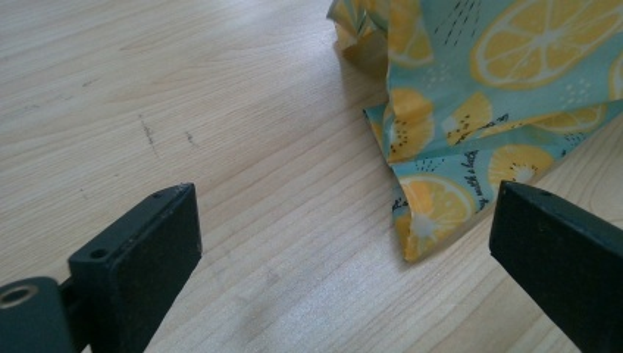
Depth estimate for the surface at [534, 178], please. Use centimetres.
16.2
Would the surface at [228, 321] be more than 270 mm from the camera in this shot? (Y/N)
N
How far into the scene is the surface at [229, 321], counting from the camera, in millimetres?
135
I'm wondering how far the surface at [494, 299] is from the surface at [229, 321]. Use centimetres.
11.4
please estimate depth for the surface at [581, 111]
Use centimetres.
17.2
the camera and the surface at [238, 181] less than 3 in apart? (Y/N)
N
